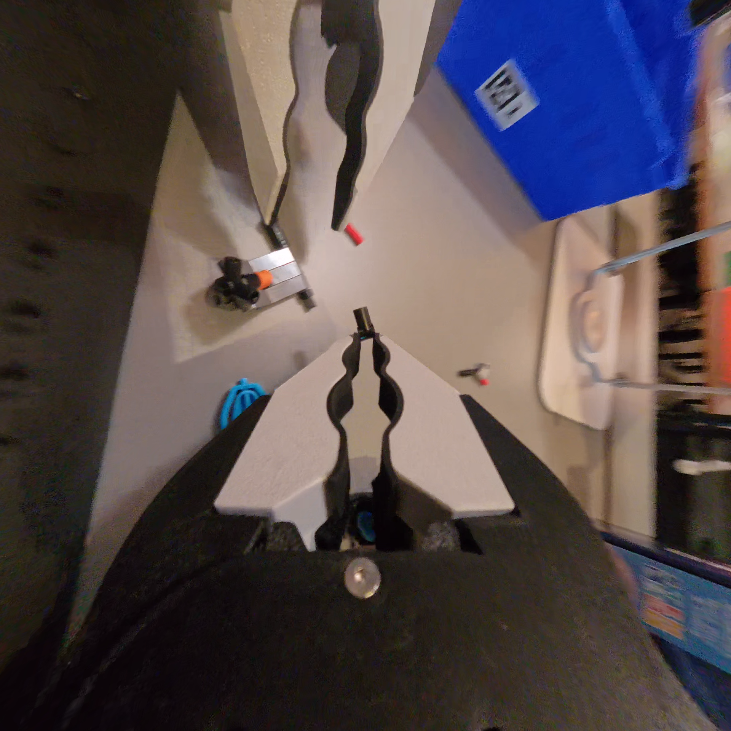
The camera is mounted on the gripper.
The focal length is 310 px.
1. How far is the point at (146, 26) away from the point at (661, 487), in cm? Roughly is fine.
163cm.
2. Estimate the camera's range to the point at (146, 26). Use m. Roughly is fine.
0.13m.
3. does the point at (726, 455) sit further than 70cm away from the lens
Yes.
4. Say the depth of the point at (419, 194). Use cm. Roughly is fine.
23cm.
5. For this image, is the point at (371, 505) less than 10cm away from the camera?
No.
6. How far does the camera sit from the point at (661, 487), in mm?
1111mm.
